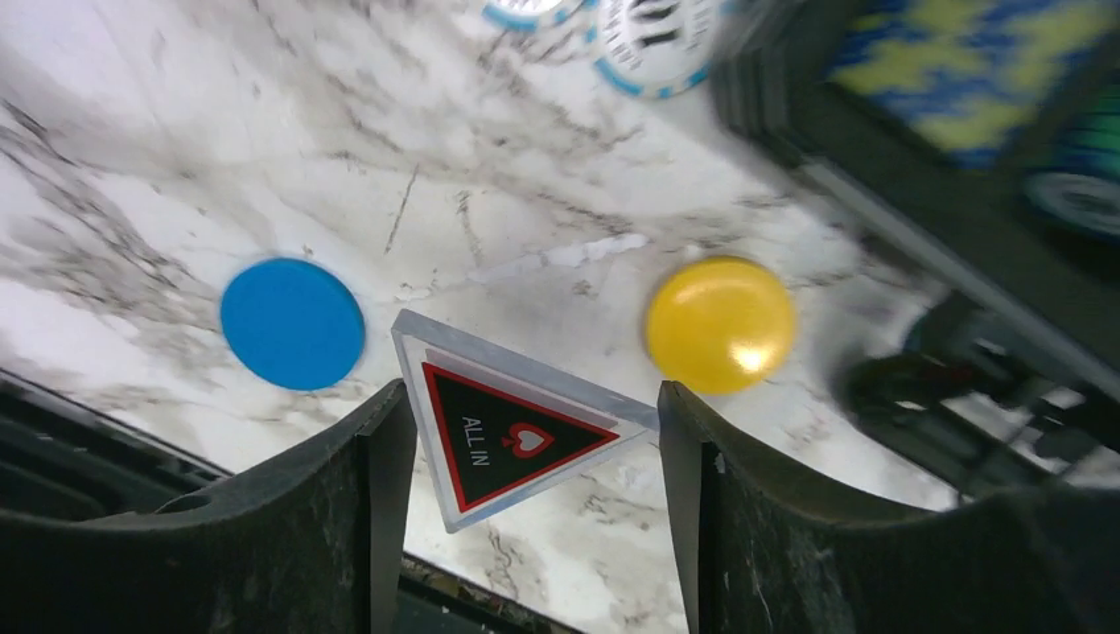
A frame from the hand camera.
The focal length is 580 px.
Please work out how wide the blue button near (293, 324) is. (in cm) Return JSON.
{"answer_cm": 4.9}

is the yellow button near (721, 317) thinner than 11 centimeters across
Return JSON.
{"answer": true}

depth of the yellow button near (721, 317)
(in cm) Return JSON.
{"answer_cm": 19.4}

